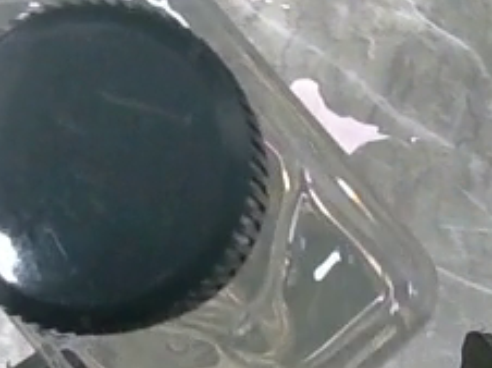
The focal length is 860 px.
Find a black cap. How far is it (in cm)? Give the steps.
Location: (101, 160)
Opposite edges: (97, 5), (97, 332)
Size in pixels = 332 - 5 = 327 px
Physical size ≈ 3.3 cm
Distance from the camera = focal length * physical size / size in pixels = 860 * 3.3 / 327 = 8.7 cm
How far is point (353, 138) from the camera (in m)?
0.265
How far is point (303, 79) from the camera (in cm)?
26.6
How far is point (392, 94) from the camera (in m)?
0.263
